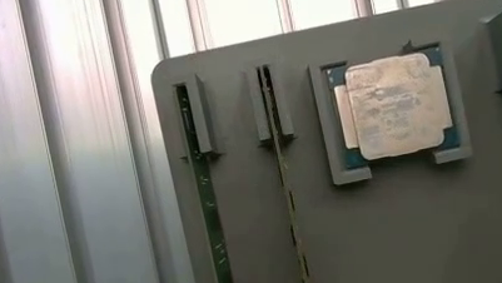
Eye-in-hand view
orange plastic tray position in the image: no orange plastic tray in view
parts tray (x, y): (413,257)
the processor width: 5.0 cm
ram pixel: (291,208)
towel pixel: no towel visible
